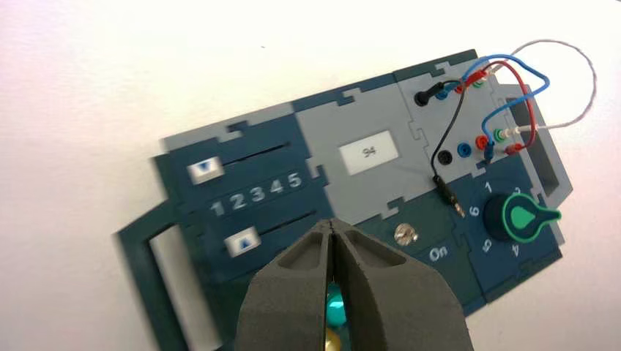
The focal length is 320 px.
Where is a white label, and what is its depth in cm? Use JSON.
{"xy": [367, 153], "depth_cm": 26.5}
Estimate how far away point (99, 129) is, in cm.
29.4
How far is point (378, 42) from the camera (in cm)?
38.9
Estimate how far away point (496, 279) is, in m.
0.28
